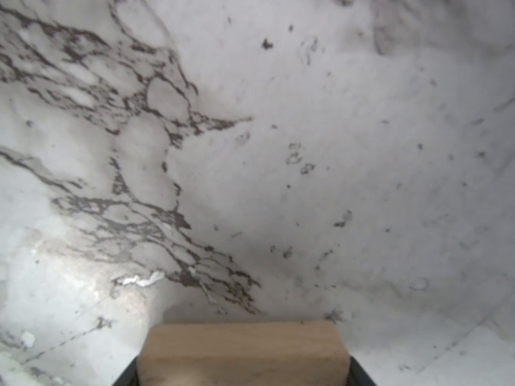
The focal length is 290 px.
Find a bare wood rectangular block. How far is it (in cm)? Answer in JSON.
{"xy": [230, 381], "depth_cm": 8.3}
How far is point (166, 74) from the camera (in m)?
0.08
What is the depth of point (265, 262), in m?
0.09
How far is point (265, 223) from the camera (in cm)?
9.0
